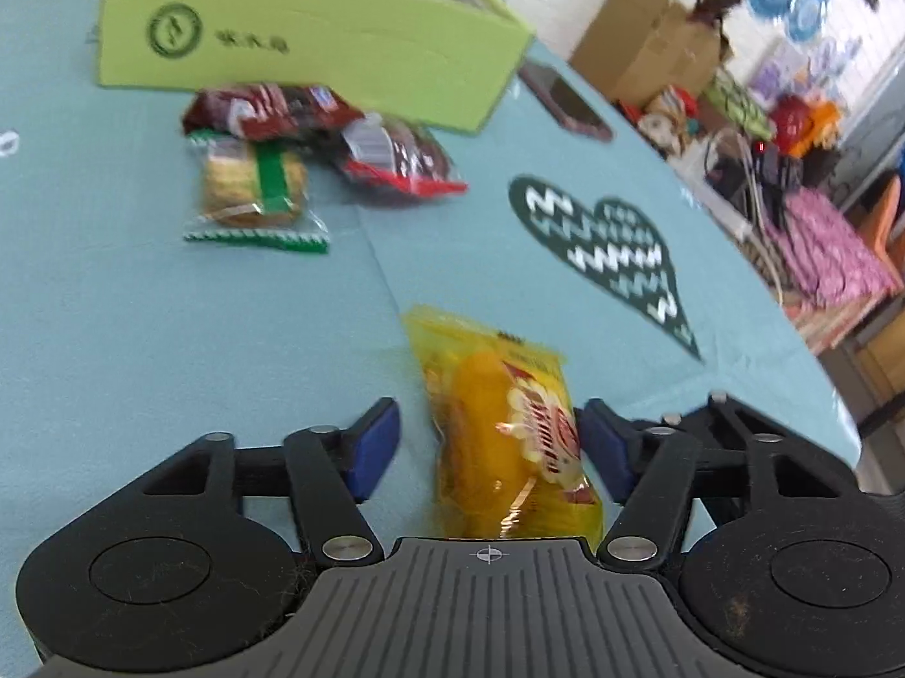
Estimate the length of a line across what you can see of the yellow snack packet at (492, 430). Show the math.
True size ≈ 4.0 cm
Edges: (443, 440), (573, 415)
Size in the image = √((573 − 443)² + (440 − 415)²) = 132 px
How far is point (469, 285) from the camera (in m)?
0.24
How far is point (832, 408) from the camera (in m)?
0.35
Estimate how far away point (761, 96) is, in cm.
127.6
